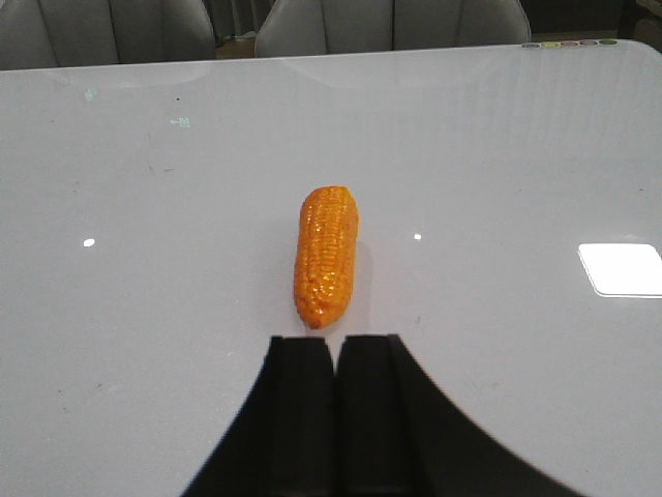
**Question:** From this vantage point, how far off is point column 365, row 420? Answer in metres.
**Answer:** I'd say 0.085 metres.

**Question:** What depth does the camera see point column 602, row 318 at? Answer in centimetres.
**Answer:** Depth: 32.5 centimetres.

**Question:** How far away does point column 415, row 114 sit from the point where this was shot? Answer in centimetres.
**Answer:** I'd estimate 61.1 centimetres.

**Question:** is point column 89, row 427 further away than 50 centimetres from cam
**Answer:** No

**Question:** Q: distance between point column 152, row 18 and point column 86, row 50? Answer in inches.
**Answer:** Approximately 6.8 inches.

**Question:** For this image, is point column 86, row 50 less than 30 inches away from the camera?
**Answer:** No

